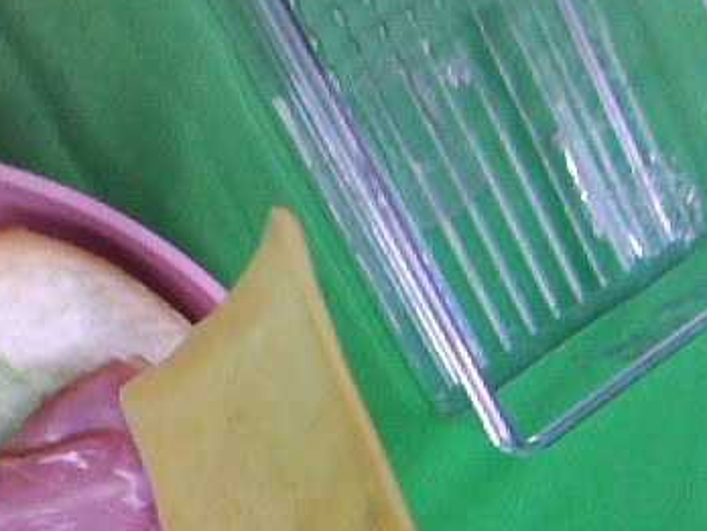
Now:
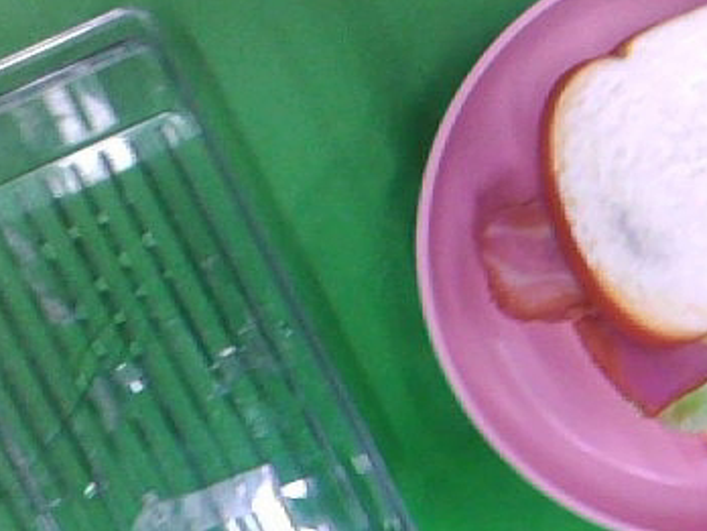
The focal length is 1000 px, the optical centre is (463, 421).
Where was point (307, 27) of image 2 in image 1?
out of view
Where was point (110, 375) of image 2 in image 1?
out of view
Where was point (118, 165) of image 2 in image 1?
out of view
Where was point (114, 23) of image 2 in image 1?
out of view
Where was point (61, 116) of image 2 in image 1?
out of view
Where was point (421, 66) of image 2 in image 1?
out of view
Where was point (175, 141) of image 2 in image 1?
out of view
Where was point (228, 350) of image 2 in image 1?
out of view
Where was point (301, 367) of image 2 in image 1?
out of view
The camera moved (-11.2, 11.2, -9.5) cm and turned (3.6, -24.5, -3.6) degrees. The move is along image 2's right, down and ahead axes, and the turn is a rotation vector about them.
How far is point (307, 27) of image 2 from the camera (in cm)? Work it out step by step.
Same point in image 1: out of view, so can't triangulate
Depth by eye: about 35.3 cm
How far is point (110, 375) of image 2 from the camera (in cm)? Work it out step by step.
Same point in image 1: out of view, so can't triangulate
Depth by eye: about 35.2 cm
